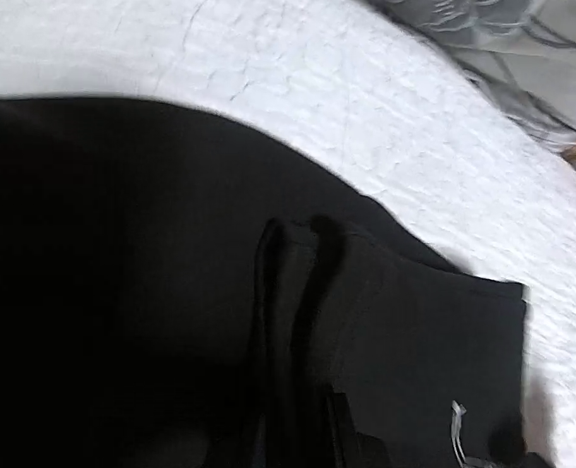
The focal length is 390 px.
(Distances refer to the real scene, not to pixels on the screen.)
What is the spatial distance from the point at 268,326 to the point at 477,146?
24.7cm

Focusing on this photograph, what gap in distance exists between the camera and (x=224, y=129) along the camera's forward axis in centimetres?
15.3

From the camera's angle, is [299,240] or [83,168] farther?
[299,240]

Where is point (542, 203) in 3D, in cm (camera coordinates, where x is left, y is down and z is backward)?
(-24.7, -4.1, -32.1)

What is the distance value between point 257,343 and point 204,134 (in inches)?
3.22

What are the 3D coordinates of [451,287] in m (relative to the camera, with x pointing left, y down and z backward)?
(-0.082, 0.024, -0.182)

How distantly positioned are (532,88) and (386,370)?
346mm

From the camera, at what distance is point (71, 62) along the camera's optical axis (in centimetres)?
14.7

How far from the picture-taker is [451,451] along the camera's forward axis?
150 millimetres

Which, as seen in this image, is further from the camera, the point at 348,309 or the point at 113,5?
the point at 113,5

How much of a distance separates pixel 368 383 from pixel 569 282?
288 mm

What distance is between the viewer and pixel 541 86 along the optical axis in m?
0.314

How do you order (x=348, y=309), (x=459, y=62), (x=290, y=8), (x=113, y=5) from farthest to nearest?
1. (x=459, y=62)
2. (x=290, y=8)
3. (x=113, y=5)
4. (x=348, y=309)

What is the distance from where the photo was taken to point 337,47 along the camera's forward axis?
9.41 inches

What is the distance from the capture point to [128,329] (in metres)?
0.109

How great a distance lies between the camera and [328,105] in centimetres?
20.9

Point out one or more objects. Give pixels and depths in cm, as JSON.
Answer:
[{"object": "white quilt", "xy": [127, 18], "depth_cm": 17.1}]

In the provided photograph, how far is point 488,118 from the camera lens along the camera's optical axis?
1.060 ft
